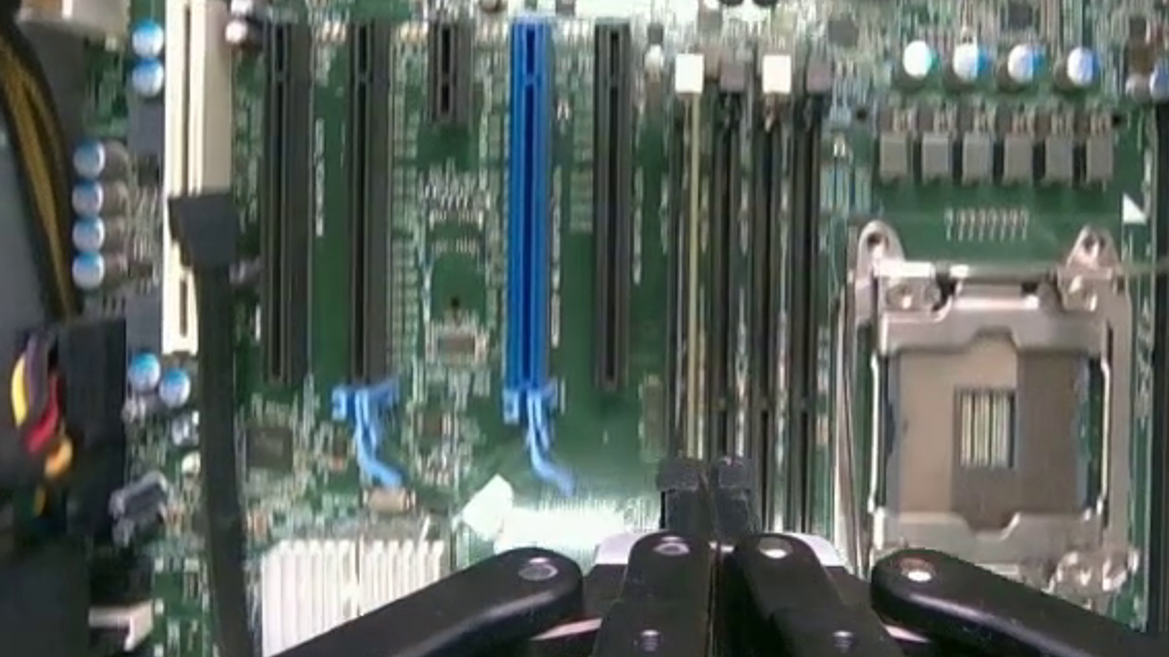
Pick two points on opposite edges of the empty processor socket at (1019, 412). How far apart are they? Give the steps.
Real size ≈ 6.8 cm
Endpoints: (870, 412), (1130, 412)
Size in pixels = 1130 - 870 = 260 px
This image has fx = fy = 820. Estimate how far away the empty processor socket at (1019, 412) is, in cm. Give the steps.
Distance = focal length × real size / size in pixels = 820 × 6.8 / 260 = 21.4 cm
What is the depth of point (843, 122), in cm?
20.8
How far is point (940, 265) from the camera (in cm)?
20.6
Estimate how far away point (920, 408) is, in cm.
20.6
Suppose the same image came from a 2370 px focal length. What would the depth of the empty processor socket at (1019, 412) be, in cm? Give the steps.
Distance = focal length × real size / size in pixels = 2370 × 6.8 / 260 = 62.0 cm
